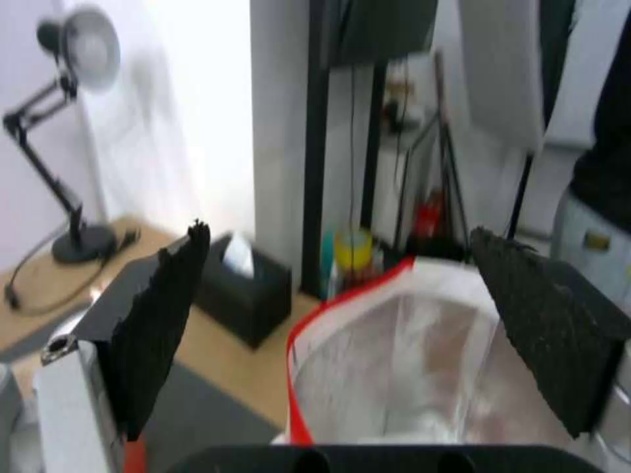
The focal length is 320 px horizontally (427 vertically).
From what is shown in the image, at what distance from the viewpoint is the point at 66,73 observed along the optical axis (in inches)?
27.41

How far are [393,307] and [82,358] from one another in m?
0.30

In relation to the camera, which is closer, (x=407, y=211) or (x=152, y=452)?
(x=152, y=452)

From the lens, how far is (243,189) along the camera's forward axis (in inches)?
31.30

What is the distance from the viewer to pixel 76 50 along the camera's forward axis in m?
0.63

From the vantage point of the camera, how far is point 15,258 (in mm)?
1075

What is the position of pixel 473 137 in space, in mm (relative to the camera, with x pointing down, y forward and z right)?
(-588, 2511, 1227)

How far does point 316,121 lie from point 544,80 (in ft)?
3.84

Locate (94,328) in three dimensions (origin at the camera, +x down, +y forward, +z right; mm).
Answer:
(16, 71, -50)

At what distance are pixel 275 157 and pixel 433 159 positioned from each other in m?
2.21

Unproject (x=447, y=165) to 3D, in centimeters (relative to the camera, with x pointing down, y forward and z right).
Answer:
(-40.9, 242.4, 98.2)

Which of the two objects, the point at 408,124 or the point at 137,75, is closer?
the point at 137,75

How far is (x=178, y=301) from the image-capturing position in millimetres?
96

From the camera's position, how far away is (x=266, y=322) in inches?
26.13

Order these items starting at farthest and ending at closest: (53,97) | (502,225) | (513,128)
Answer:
(502,225) → (513,128) → (53,97)

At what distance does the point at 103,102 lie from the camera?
3.166ft

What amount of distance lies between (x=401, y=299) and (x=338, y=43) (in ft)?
1.30

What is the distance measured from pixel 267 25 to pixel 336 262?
542mm

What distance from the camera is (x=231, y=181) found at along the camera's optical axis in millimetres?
805

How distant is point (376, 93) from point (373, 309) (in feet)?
3.43

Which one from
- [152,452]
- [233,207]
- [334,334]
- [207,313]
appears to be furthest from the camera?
[233,207]

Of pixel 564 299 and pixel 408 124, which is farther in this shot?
pixel 408 124

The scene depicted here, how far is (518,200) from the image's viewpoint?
1.80 m
